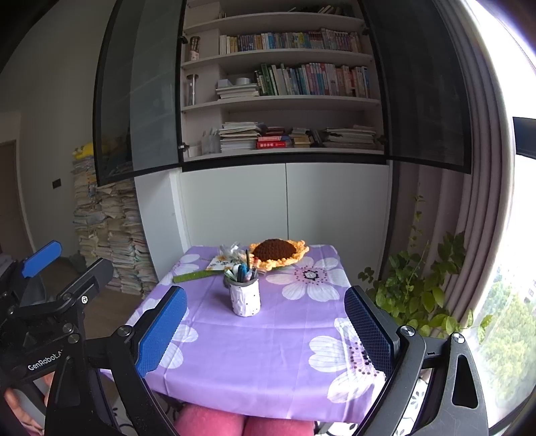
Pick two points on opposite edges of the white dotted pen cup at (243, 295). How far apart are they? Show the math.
Physical span ~ 6.6 cm
Endpoints: (230, 297), (259, 294)
Apparent span = sqrt((259 - 230)**2 + (297 - 294)**2) = 29 px
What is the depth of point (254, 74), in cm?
90.5
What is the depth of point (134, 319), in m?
0.417
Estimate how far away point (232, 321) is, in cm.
44.1
